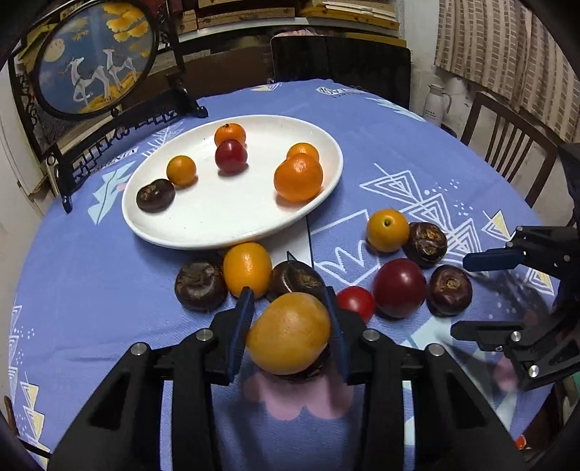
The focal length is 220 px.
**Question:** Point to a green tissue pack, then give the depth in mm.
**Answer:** not in this picture

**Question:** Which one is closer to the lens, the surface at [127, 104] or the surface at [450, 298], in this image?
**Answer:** the surface at [450, 298]

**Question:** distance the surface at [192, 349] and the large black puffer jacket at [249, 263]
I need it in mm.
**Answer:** not in view

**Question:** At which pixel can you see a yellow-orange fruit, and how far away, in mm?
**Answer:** [290, 333], 86mm

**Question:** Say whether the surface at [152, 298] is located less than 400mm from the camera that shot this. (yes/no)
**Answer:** yes

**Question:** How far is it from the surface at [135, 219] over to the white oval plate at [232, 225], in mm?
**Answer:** 100mm

